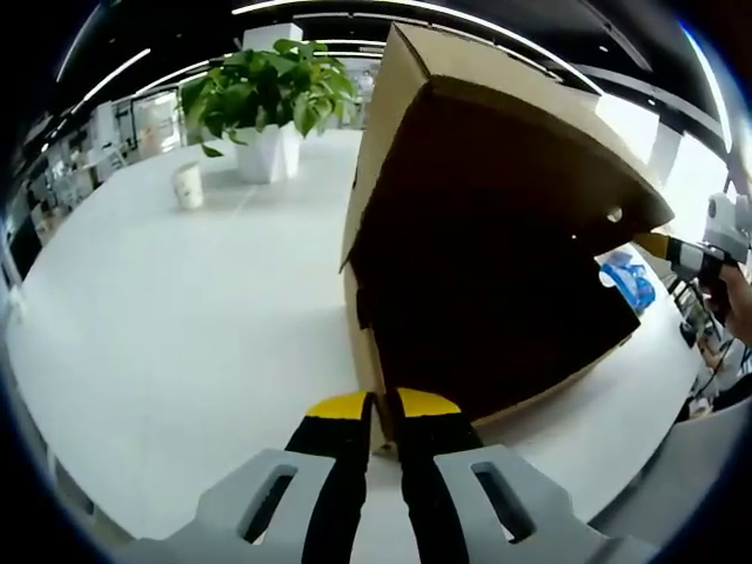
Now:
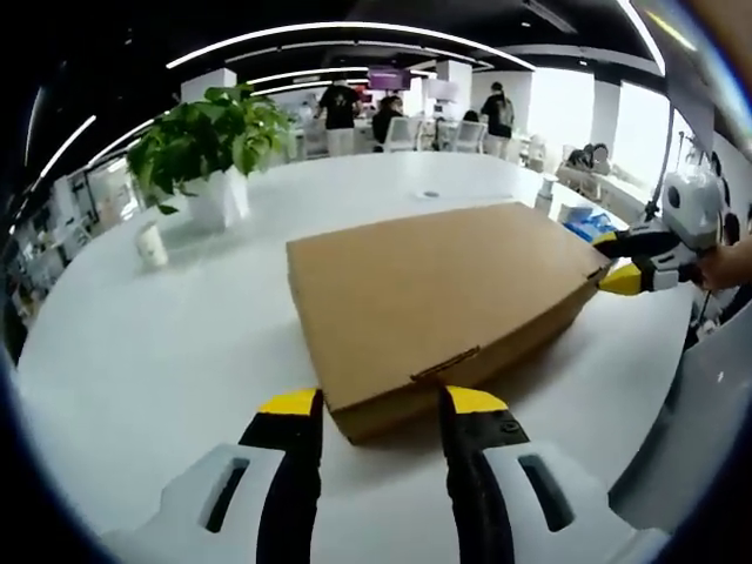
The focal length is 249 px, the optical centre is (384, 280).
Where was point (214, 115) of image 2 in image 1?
[282, 68]
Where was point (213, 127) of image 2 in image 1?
[278, 80]
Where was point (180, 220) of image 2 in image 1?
[223, 165]
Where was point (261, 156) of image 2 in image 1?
[321, 119]
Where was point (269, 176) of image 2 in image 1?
[324, 140]
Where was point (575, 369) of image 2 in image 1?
[581, 412]
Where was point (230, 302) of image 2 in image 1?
[265, 264]
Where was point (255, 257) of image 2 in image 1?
[298, 221]
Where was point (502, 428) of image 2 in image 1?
on the gripper
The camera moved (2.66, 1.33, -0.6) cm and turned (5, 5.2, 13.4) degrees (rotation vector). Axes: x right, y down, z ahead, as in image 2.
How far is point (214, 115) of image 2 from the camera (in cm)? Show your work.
In image 1: (282, 68)
Lens distortion: too large to triangulate
Depth ≈ 24.2 cm
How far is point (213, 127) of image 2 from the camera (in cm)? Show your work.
In image 1: (278, 80)
Lens distortion: too large to triangulate
Depth ≈ 29.0 cm
